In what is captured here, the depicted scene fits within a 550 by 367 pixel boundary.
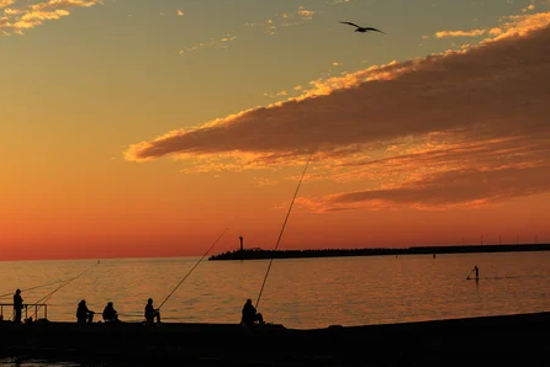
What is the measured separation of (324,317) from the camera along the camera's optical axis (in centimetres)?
5995

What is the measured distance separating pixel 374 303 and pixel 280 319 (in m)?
17.9

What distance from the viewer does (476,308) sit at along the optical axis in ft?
224

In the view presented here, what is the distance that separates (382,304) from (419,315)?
39.8 feet

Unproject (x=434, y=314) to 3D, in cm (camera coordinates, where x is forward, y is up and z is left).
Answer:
(6146, -962, -1167)

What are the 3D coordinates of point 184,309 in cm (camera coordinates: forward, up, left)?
(7105, -1085, 777)

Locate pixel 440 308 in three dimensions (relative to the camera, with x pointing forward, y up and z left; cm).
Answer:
(6770, -1010, -1335)

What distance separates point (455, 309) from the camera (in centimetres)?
6630

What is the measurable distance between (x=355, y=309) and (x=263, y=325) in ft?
121

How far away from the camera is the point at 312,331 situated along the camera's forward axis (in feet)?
97.6

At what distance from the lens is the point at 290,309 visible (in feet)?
226

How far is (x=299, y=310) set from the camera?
67.0 meters

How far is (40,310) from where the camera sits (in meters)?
72.3

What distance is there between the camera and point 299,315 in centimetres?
6197

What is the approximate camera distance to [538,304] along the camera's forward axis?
70.5 metres
